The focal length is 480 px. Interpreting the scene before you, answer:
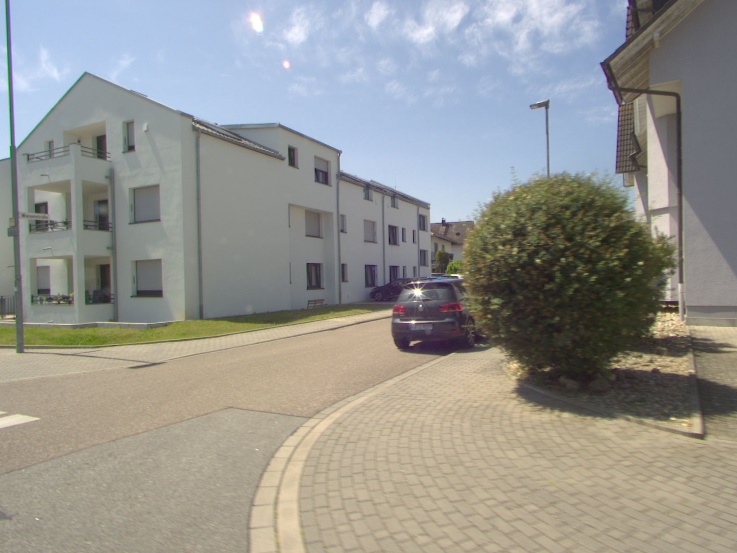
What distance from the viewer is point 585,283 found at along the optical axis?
502 centimetres

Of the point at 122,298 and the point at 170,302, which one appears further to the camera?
the point at 122,298

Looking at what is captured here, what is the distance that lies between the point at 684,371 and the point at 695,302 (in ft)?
20.9

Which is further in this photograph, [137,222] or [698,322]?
[137,222]

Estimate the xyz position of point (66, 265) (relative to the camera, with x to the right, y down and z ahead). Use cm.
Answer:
(-1356, -46, 2225)

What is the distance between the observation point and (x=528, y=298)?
5.21 metres

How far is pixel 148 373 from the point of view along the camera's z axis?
27.2 feet

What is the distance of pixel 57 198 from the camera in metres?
22.5

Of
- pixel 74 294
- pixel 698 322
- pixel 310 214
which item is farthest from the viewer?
pixel 310 214

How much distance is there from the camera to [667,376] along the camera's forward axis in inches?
248

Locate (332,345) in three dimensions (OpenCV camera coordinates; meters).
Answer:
(-0.84, 1.57, 11.28)

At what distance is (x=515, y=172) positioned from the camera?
5252mm

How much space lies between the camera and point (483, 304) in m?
5.78

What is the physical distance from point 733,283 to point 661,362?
6.18 m

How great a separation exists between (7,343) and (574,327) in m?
13.5

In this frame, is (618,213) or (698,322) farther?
(698,322)

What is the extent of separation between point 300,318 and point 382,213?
54.7ft

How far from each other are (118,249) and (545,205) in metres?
19.6

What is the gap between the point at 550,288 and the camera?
199 inches

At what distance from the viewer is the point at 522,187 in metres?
5.36

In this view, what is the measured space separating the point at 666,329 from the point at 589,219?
26.0 ft

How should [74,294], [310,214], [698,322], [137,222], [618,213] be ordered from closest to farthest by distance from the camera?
[618,213] → [698,322] → [137,222] → [74,294] → [310,214]

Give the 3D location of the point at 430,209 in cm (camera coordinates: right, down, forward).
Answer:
(537, -563, 4106)
